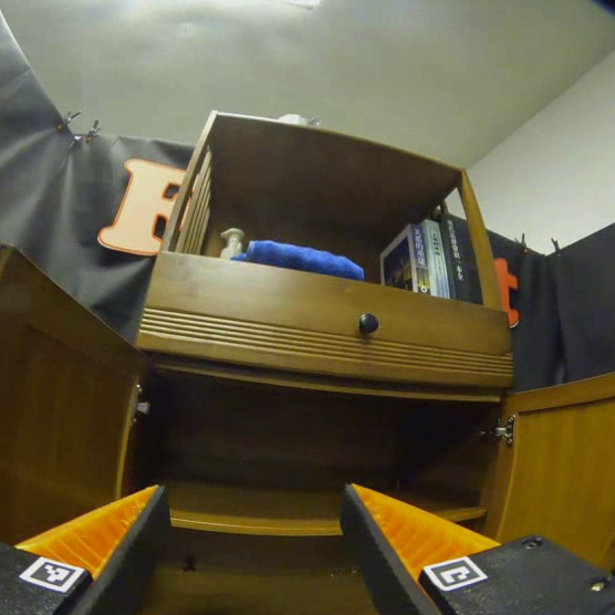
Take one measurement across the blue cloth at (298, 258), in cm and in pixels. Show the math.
Real size ≈ 15.8 cm
Opposite edges: (247, 250), (362, 268)
Size in the image = √((362 − 247)² + (268 − 250)²) = 116 px
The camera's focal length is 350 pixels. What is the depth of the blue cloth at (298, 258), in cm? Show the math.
Depth = focal length × real size / size in the image = 350 × 15.8 / 116 = 47.7 cm
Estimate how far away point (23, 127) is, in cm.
58.2
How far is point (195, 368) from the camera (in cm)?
36.3
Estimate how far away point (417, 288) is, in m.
0.583
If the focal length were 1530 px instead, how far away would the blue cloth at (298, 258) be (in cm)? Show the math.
Depth = focal length × real size / size in the image = 1530 × 15.8 / 116 = 208.4 cm
